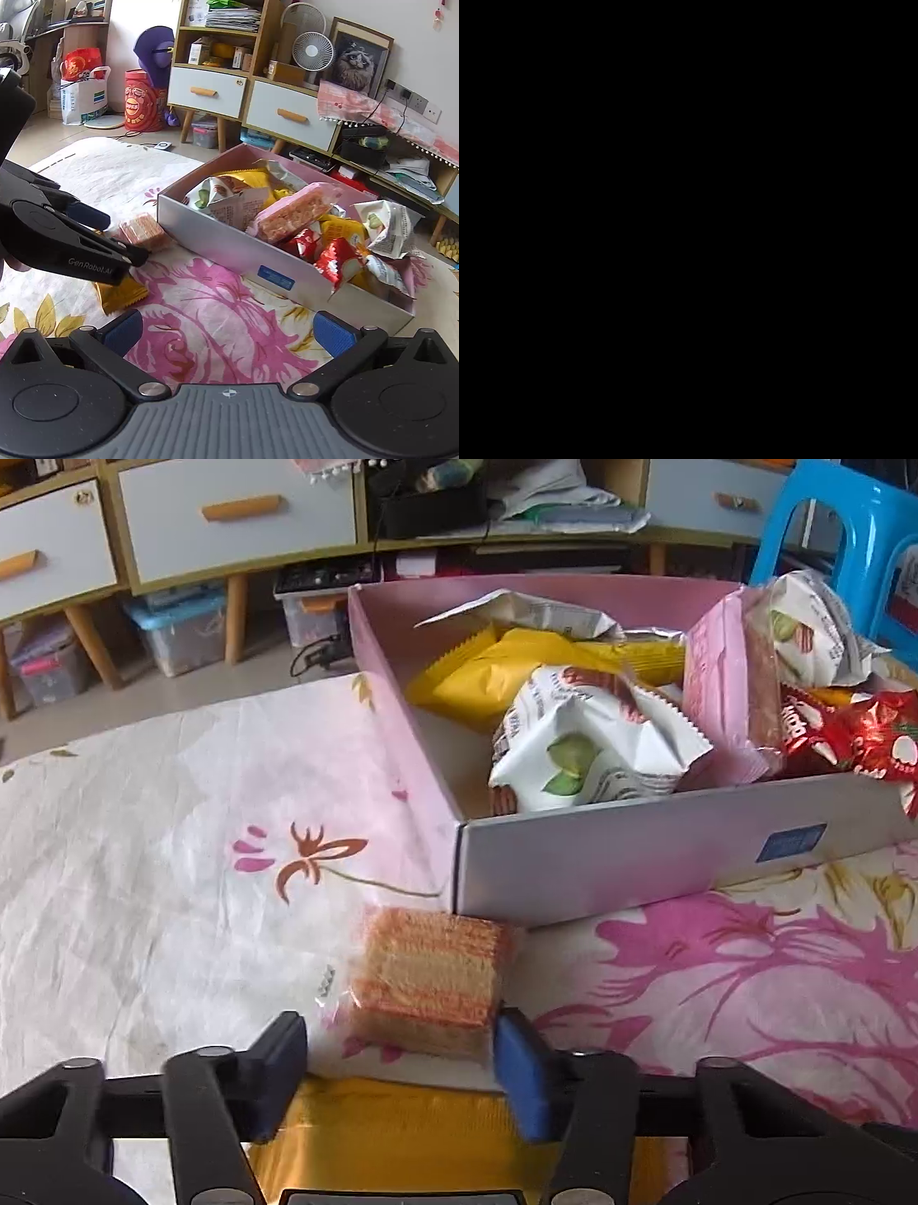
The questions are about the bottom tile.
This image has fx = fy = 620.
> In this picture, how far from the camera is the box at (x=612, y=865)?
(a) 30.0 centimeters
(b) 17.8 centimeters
b
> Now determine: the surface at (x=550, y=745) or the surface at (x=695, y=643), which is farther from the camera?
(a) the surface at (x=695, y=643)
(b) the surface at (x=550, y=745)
a
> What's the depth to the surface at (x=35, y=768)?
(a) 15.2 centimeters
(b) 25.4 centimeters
b
